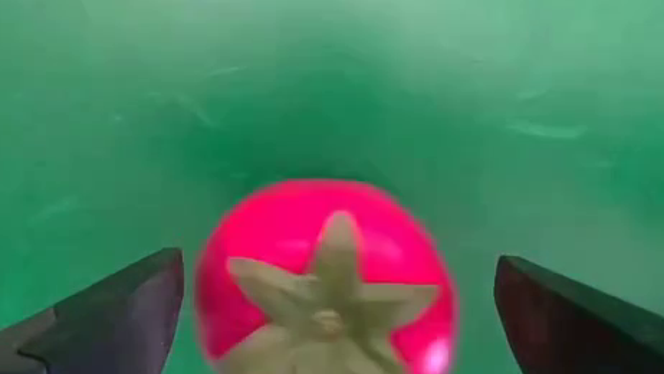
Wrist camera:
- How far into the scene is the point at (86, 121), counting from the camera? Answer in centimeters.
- 15 cm
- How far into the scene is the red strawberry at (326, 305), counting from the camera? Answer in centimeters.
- 10 cm
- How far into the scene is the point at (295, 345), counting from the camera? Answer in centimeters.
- 10 cm
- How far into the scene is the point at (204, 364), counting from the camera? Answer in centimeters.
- 18 cm
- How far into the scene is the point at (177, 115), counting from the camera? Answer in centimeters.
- 15 cm
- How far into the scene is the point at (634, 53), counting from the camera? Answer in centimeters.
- 15 cm
